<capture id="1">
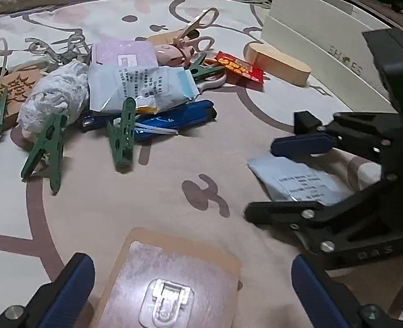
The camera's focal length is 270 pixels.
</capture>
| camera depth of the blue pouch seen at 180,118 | 22.2 centimetres |
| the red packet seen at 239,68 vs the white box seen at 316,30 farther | The white box |
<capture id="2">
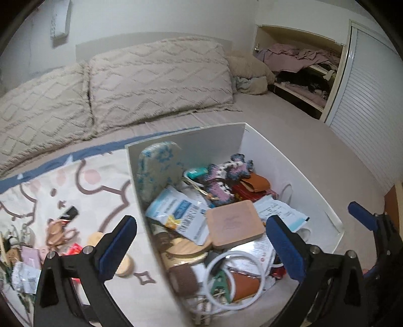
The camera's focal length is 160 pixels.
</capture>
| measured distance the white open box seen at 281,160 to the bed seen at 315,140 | 52.8 centimetres |
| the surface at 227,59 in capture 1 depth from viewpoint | 30.1 centimetres |
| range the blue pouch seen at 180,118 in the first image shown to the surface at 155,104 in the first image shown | 2.4 centimetres |
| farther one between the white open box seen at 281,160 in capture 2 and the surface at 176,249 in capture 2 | The white open box seen at 281,160 in capture 2 |
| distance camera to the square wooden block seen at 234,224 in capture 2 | 20.1 centimetres |
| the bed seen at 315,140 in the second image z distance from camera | 58.5 centimetres |
